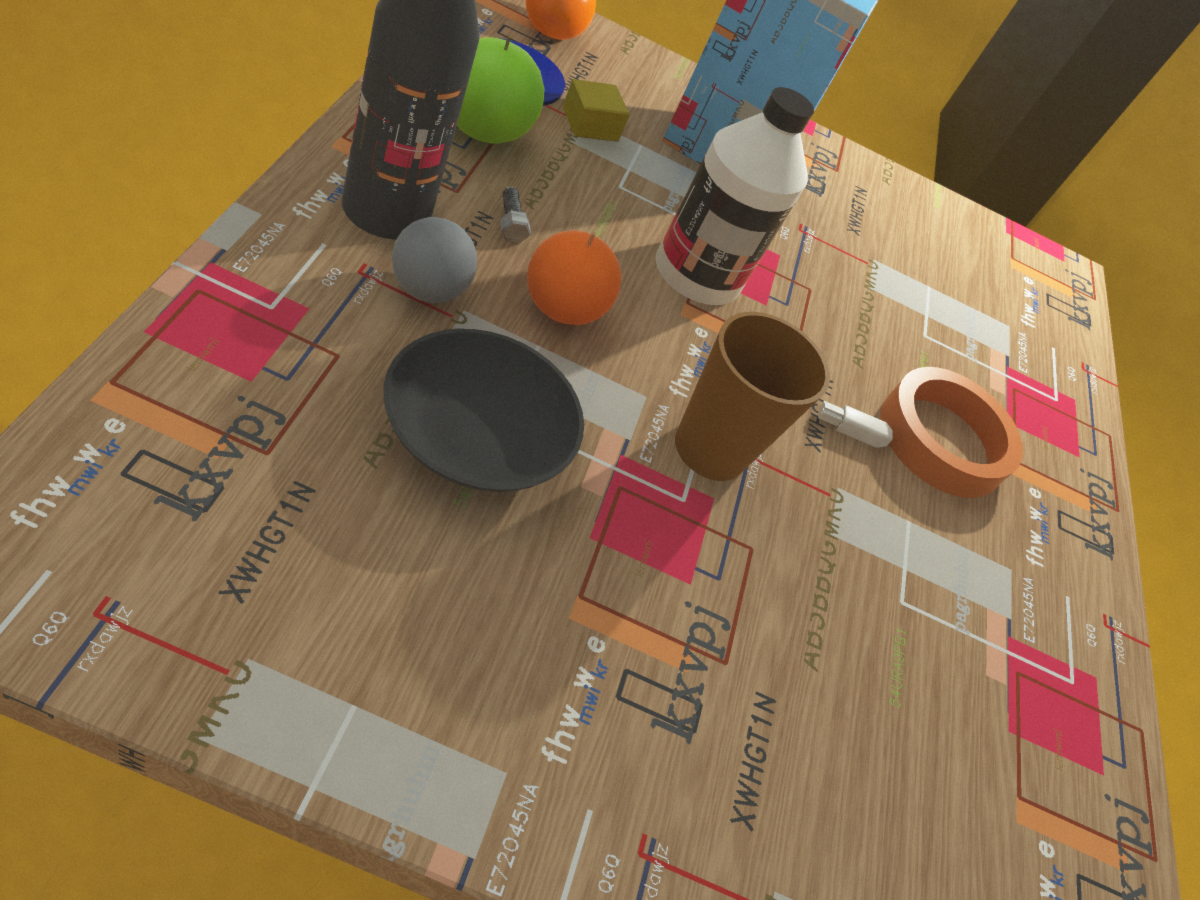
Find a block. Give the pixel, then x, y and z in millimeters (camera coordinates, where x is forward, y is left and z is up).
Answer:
[595, 110], at (781, 4, 267)

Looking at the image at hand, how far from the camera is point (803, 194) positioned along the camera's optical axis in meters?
0.862

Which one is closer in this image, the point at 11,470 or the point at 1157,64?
the point at 11,470

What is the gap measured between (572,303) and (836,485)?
21.1 cm

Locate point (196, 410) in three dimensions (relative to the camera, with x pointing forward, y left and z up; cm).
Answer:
(52.5, 21.3, 2.1)

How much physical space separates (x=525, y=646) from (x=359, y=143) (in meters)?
0.326

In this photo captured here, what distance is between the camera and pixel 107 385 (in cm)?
51.7

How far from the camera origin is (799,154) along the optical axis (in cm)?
65.2

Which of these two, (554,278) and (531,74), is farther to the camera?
(531,74)

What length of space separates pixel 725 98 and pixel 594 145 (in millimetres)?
110

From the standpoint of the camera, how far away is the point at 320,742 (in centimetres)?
44.3

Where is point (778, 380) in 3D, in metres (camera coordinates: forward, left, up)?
(0.612, -0.110, 0.043)

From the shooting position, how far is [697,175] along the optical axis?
0.680 meters

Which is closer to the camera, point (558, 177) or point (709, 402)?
point (709, 402)

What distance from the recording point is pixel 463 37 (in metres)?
0.557

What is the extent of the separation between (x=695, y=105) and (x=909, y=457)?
33.6 centimetres

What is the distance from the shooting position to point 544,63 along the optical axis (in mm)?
841

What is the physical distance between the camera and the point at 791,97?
2.094ft

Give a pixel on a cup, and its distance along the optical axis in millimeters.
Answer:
(740, 410), 563 millimeters
